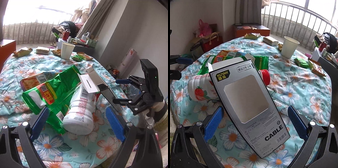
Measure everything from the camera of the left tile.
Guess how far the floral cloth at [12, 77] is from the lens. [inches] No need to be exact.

7 in.

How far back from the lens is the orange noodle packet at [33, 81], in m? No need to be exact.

0.20 m.

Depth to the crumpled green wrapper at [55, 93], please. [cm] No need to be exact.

20 cm.

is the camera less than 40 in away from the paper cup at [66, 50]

Yes.

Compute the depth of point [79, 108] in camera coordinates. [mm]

149 mm.

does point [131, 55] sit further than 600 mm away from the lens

Yes.

